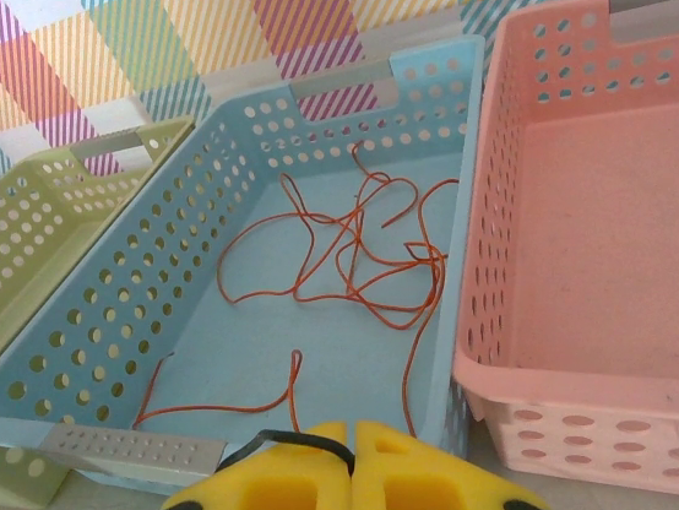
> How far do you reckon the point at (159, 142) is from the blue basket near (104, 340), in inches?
7.9
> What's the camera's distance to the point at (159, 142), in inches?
16.1
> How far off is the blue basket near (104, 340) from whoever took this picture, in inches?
10.6
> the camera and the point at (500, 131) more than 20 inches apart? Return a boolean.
false
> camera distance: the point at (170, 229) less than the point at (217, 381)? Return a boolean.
false
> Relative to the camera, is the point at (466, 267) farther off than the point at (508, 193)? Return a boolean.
false
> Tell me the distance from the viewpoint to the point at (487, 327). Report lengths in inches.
7.5
